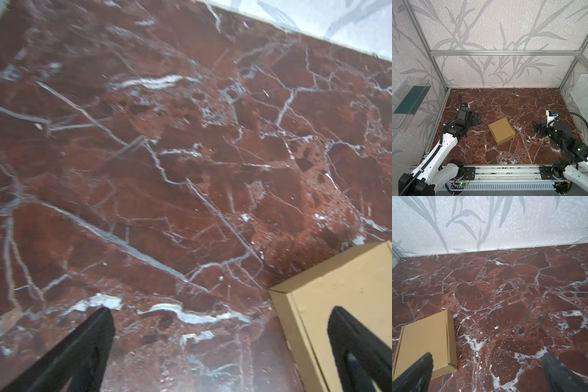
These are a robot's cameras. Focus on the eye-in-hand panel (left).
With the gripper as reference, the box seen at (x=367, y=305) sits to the right.
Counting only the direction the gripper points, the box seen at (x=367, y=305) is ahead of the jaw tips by 0.102m.
